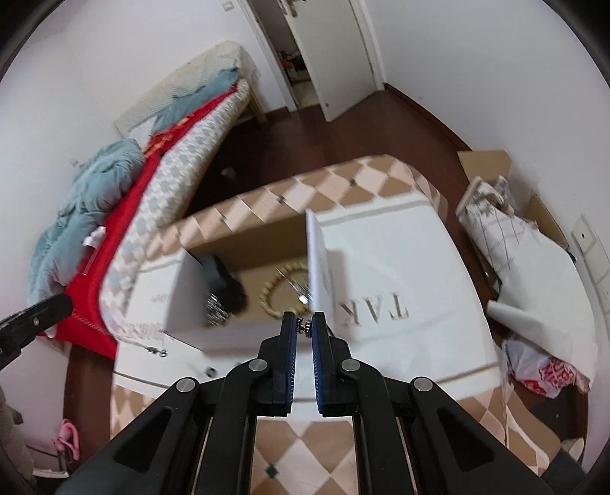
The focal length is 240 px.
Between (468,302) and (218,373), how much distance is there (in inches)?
11.66

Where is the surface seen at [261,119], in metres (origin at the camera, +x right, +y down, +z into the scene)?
(-0.401, -1.328, 1.933)

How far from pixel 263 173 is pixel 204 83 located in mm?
1195

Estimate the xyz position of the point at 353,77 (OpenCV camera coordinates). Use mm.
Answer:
(409, -1478, 1469)

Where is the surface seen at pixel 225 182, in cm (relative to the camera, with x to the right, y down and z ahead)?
(-52.7, -51.7, 147.0)

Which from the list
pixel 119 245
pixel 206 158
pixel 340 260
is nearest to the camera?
pixel 340 260

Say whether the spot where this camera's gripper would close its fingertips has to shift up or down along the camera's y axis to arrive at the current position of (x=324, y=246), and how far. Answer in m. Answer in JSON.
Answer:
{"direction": "up", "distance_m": 0.052}

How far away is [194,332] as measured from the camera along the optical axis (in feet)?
0.69

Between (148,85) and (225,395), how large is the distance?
2647 millimetres

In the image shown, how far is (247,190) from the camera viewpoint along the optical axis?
51.47 inches

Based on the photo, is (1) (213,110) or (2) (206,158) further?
(1) (213,110)

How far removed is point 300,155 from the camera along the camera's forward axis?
53.38 inches

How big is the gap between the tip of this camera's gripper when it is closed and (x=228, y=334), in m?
0.12

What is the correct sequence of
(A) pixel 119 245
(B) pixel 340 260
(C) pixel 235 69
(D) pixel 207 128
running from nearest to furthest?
(B) pixel 340 260 < (A) pixel 119 245 < (D) pixel 207 128 < (C) pixel 235 69

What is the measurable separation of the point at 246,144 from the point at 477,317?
198.6 centimetres

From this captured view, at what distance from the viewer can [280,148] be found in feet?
4.93

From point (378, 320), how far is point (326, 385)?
6.73 inches

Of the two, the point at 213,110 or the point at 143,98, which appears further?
the point at 143,98

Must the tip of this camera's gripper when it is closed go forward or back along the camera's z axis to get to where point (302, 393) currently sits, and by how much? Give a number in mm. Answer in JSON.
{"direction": "forward", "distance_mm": 80}

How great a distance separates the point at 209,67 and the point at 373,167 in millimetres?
2038

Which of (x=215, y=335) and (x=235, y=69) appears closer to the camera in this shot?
(x=215, y=335)

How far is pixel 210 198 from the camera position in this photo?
4.613ft

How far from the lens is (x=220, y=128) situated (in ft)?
3.33

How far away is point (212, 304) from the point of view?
0.30 meters

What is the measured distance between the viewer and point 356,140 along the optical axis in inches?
50.20

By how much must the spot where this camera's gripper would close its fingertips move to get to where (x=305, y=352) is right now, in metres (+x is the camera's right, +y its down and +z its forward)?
(0.001, 0.062, 0.106)

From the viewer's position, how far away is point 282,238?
0.28 m
